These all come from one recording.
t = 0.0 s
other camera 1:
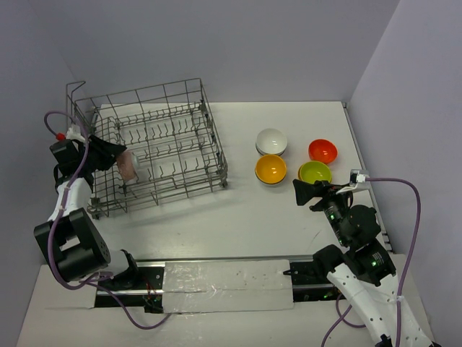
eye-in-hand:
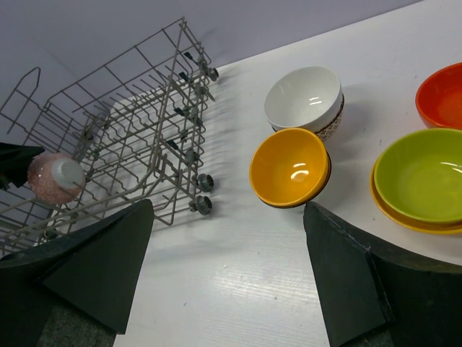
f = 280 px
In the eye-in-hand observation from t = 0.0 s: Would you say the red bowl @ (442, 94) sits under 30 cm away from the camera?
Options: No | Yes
No

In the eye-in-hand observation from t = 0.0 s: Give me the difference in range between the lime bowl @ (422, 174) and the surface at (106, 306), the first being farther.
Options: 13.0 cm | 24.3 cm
24.3 cm

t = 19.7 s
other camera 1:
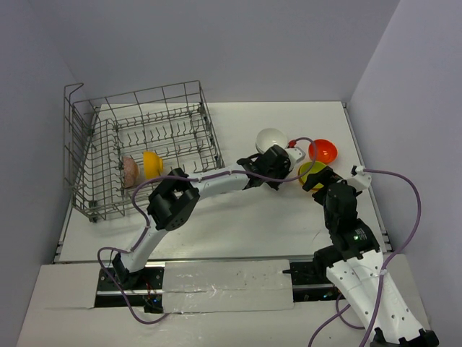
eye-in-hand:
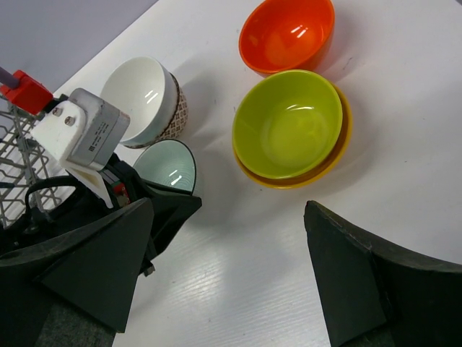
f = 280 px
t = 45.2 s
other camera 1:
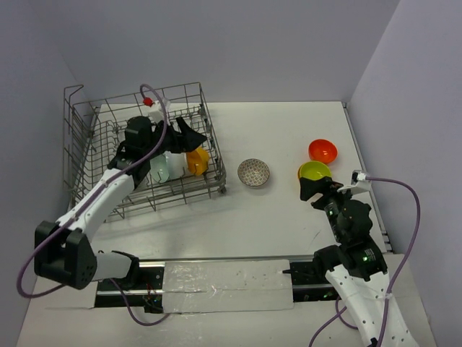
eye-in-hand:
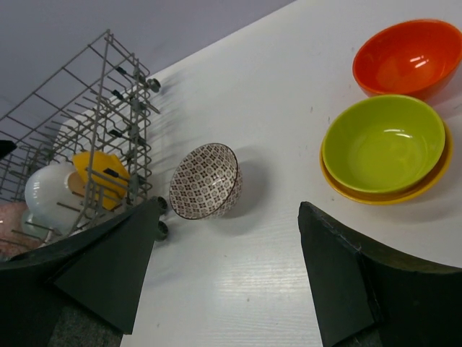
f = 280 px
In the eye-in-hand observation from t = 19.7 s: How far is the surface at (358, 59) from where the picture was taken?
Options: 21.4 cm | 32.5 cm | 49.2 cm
32.5 cm

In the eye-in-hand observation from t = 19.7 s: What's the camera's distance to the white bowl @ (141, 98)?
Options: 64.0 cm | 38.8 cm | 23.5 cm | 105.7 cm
38.8 cm

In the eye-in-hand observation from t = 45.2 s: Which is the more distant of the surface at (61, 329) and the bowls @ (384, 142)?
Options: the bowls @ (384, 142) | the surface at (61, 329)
the bowls @ (384, 142)

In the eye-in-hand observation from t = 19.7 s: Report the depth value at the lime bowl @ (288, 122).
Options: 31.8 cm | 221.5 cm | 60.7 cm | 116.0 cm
31.8 cm

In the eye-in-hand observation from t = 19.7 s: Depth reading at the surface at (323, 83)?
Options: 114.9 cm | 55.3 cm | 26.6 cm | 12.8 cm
26.6 cm

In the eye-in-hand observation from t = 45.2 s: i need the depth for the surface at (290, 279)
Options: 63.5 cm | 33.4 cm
33.4 cm

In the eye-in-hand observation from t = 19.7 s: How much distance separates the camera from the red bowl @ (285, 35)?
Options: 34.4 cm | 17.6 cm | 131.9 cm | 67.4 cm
34.4 cm

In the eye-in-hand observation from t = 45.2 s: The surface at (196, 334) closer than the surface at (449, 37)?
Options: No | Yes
No

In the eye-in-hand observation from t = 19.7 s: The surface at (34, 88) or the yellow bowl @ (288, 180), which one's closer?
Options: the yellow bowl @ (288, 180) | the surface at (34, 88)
the surface at (34, 88)

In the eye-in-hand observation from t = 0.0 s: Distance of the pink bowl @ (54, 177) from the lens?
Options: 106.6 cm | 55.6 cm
55.6 cm

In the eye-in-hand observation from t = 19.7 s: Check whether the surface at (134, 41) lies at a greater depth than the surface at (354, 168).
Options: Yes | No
Yes

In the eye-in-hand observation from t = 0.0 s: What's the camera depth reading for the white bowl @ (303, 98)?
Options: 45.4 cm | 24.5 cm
45.4 cm

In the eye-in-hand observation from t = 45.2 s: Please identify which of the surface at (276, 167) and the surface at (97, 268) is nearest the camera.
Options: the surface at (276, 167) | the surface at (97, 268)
the surface at (97, 268)

